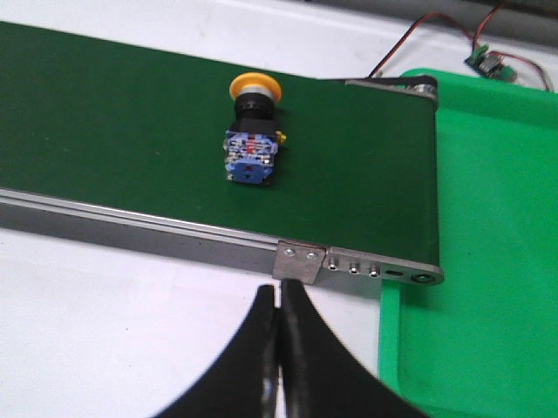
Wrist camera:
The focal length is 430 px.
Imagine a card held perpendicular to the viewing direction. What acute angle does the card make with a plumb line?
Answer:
62 deg
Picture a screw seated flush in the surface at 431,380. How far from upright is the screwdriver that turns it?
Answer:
1 deg
